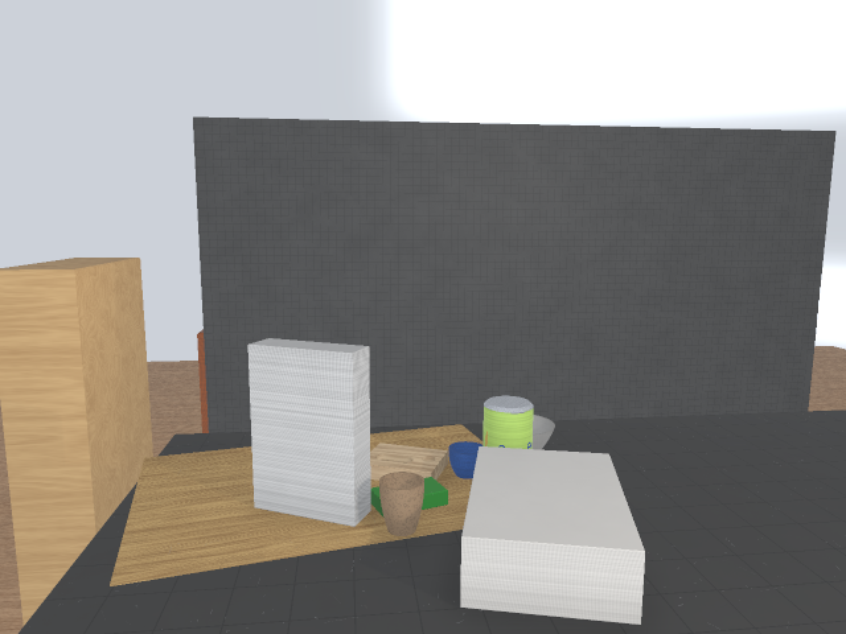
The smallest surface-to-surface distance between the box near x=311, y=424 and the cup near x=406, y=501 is 0.028m.
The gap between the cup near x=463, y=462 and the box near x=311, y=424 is 0.148m.
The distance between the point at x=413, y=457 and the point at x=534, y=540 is 0.358m.
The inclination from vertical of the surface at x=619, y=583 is 0 degrees.
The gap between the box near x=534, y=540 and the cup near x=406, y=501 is 0.057m.
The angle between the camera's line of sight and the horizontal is 9 degrees.
